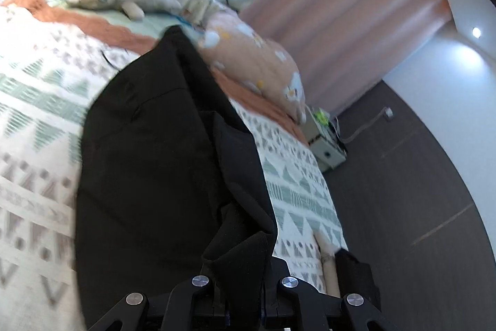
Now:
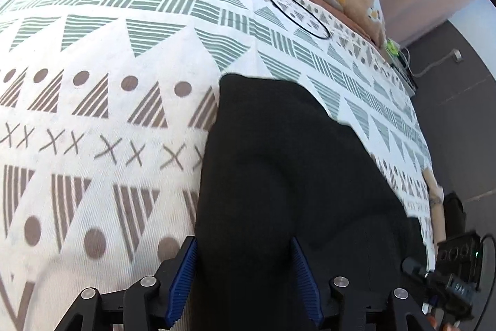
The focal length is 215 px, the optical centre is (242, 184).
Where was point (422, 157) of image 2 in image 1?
[317, 221]
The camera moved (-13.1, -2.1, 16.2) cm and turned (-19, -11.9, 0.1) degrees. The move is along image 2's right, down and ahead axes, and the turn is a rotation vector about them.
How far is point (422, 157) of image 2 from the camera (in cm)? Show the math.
In image 1: (317, 221)
Lens distortion: too large to triangulate
Depth ≈ 44.4 cm
